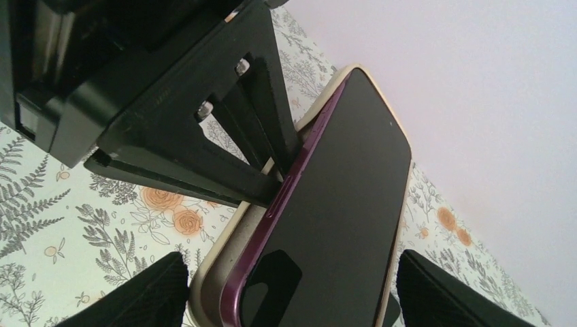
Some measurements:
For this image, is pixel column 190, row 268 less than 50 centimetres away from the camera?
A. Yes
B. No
A
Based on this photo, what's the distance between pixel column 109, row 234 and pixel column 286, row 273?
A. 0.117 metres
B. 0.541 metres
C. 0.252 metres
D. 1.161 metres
C
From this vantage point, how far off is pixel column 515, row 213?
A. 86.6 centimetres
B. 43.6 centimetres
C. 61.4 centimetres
B
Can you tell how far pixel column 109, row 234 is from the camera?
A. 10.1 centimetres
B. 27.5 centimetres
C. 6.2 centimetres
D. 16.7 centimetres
B
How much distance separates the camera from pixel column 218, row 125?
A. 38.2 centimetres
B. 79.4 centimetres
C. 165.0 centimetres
A
